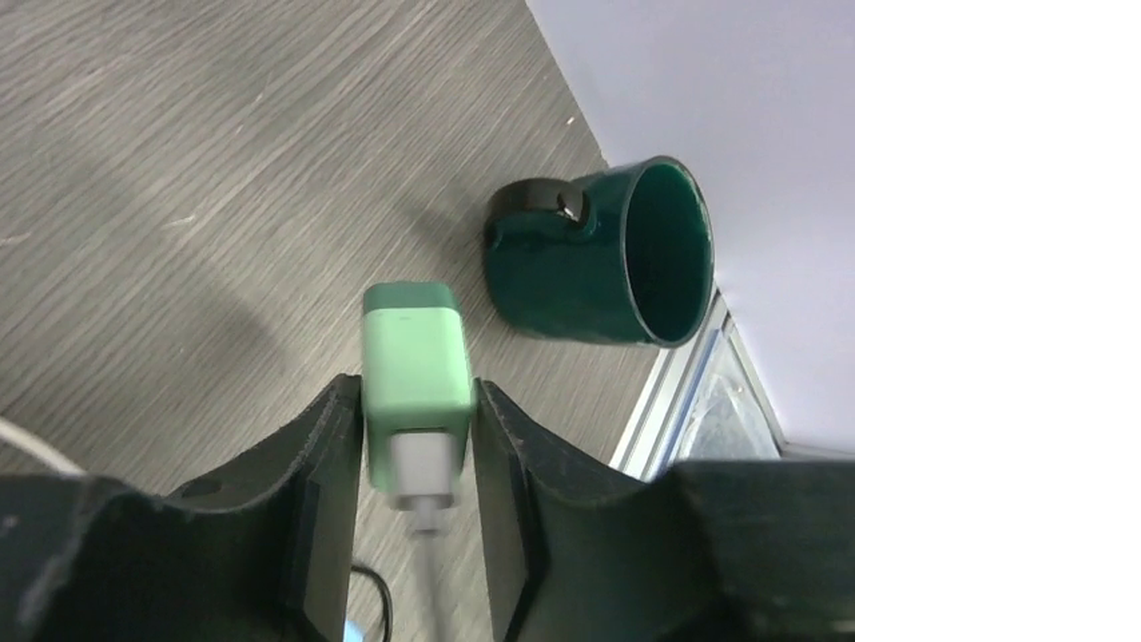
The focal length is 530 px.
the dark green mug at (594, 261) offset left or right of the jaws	Right 76 mm
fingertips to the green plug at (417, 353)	19 mm
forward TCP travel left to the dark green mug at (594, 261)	83 mm
